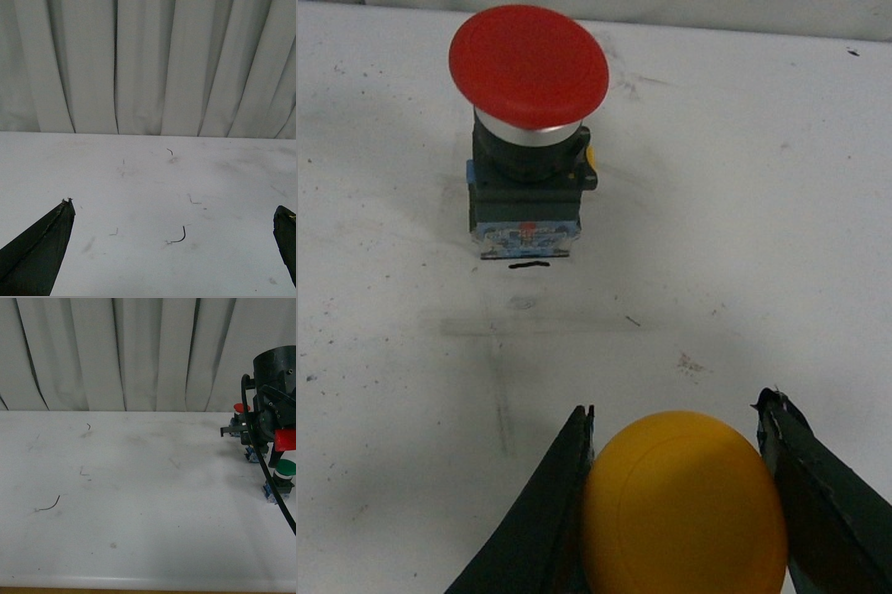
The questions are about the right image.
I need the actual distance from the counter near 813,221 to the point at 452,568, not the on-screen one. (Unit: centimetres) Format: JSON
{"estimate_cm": 19}
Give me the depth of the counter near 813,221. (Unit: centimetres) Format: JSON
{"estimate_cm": 21}
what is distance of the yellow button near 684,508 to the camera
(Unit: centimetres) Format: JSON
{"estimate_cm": 8}
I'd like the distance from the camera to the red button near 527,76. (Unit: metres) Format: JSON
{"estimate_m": 0.12}
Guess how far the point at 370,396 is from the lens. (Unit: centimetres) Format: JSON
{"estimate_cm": 15}
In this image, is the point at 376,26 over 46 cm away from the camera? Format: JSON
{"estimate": false}
